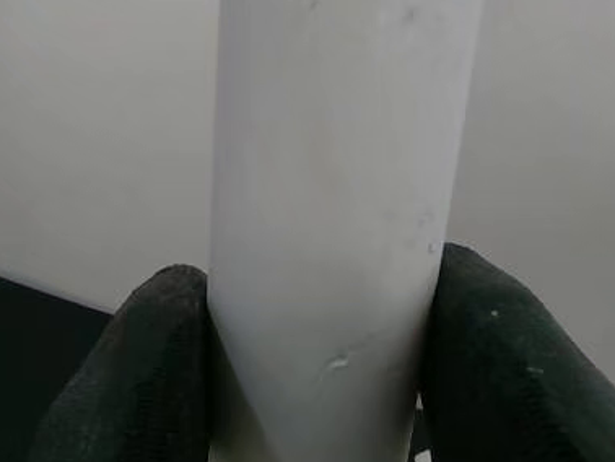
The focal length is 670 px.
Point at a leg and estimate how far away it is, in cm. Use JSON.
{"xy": [340, 101], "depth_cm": 6.8}
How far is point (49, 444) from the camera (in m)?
0.061
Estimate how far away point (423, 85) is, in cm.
7.0
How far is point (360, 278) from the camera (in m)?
0.073
